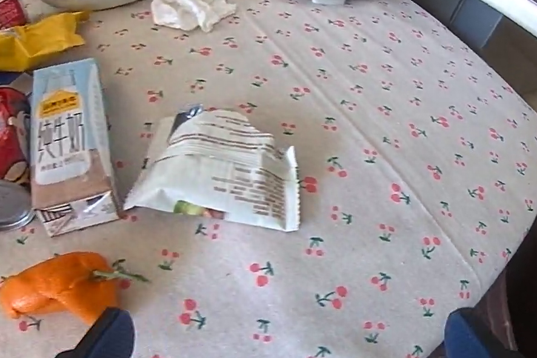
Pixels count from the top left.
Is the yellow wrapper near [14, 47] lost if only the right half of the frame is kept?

yes

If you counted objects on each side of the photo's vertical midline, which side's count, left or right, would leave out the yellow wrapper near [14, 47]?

right

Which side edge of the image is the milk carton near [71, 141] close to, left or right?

left

